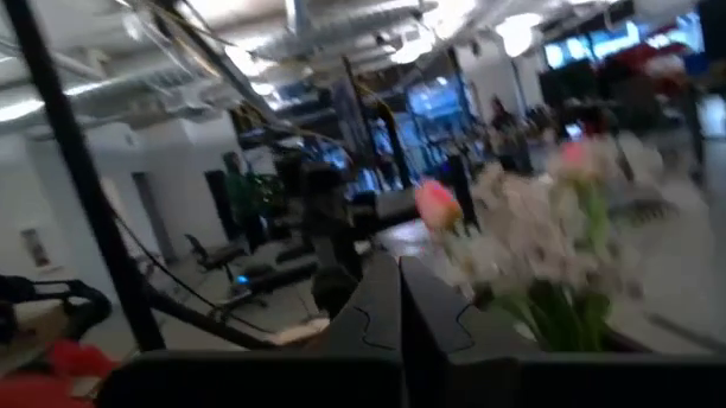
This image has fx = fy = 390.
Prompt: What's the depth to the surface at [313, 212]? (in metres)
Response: 0.609 metres

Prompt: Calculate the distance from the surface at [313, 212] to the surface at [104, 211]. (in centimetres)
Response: 39.1 centimetres

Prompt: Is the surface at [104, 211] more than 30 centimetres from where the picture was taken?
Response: yes

